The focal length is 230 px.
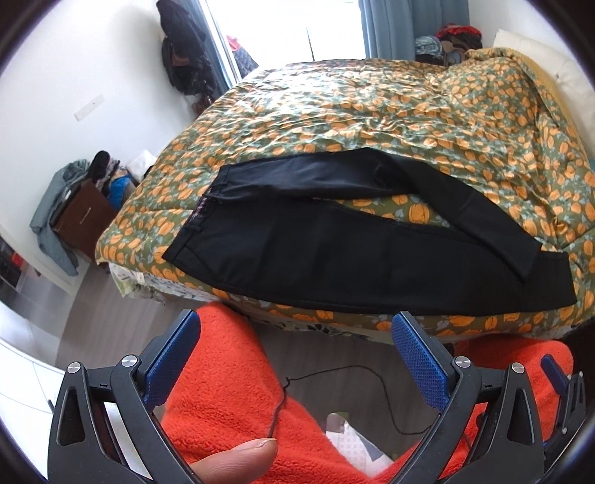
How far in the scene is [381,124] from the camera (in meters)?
0.649

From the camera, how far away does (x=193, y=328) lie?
101mm

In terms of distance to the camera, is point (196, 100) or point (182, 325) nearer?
point (182, 325)

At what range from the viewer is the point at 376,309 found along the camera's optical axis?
1.073 feet

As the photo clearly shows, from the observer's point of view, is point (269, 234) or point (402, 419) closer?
point (269, 234)

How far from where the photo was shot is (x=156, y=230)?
0.535 meters

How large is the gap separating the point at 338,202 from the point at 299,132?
359 mm

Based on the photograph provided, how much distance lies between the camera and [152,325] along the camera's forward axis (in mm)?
931

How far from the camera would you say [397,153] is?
1.723 feet

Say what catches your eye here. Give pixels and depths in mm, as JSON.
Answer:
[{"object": "pants", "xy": [334, 246], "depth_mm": 395}, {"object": "bed", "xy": [372, 112], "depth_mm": 717}]

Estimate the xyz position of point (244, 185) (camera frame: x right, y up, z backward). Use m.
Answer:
(-0.117, 0.142, -0.517)

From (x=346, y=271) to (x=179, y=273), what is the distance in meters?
0.336

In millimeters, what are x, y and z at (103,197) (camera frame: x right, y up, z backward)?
(-1278, 326, -1112)

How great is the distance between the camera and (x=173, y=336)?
0.275ft

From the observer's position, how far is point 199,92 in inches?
81.54

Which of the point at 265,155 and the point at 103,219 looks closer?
the point at 265,155

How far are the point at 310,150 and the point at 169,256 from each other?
44.8cm

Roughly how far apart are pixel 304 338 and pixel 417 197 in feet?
1.991
